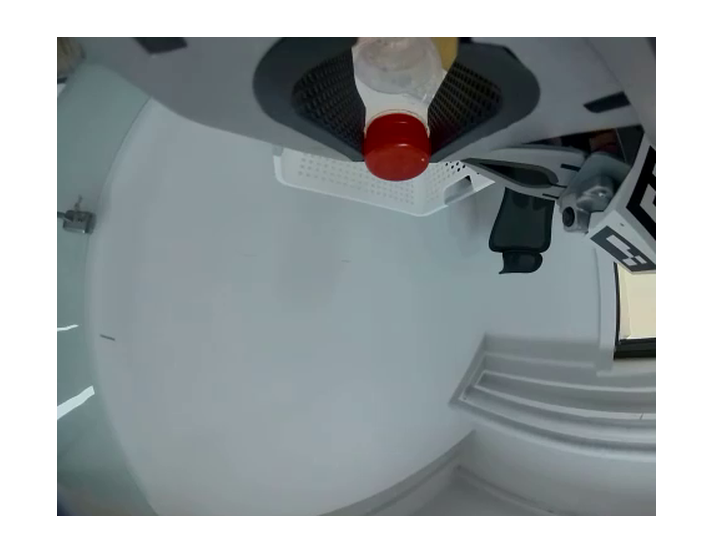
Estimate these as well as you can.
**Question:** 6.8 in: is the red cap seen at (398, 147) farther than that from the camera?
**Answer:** No.

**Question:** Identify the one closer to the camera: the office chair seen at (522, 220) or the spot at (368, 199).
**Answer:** The spot at (368, 199).

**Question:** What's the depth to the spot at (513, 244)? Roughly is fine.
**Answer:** 35 in.

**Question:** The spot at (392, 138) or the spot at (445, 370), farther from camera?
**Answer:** The spot at (445, 370).

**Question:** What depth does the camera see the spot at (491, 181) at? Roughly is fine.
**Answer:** 10 in.

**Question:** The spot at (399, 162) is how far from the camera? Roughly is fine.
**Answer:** 3 in.

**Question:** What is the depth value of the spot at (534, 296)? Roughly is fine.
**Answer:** 41 in.

